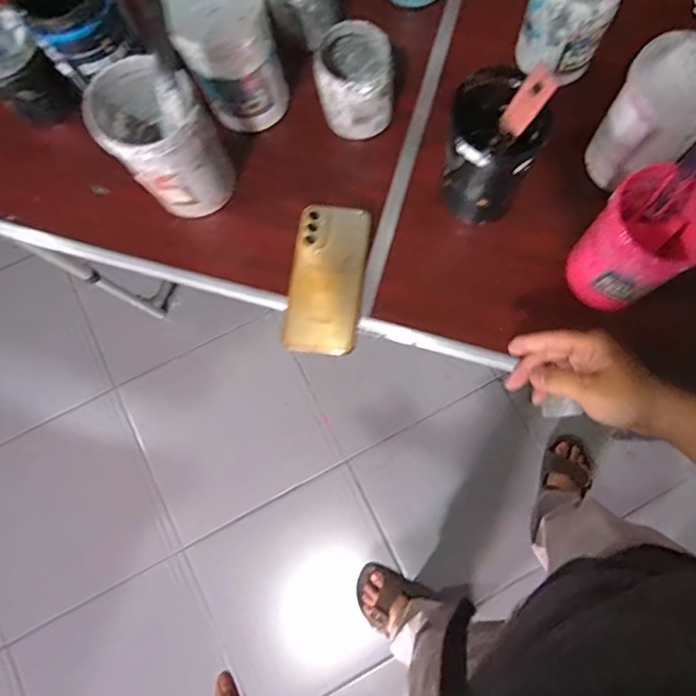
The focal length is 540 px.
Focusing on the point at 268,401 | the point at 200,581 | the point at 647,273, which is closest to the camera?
the point at 647,273

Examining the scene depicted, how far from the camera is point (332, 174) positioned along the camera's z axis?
0.63m

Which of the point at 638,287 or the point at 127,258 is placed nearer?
the point at 638,287

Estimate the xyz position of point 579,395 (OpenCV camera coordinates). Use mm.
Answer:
(173, 35, 385)

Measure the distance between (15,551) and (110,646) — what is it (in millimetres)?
317

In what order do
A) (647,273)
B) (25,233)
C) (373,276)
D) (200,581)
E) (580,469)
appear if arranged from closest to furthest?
(647,273)
(373,276)
(25,233)
(580,469)
(200,581)

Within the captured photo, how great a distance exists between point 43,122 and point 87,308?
2.329ft

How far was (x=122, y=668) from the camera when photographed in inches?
54.34

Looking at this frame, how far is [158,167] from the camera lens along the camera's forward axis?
0.53 m

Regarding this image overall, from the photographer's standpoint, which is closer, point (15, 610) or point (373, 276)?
point (373, 276)

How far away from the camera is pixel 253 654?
126.1 cm

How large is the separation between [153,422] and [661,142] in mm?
1158

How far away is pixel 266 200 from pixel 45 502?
1.08 meters

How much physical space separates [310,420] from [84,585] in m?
0.64

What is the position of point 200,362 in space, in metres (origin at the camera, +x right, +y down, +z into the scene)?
(-0.352, 0.030, 1.356)

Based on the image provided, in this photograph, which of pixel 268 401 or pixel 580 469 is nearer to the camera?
pixel 580 469

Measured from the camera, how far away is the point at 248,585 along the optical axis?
1316 mm

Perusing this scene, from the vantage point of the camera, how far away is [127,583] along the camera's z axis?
1390mm

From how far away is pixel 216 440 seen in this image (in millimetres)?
1366

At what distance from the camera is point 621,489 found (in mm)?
1086

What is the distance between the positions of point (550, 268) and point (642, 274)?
13.8cm

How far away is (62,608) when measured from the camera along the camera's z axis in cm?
132.9

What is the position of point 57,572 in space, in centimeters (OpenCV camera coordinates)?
(-66.0, 51.0, 133.8)
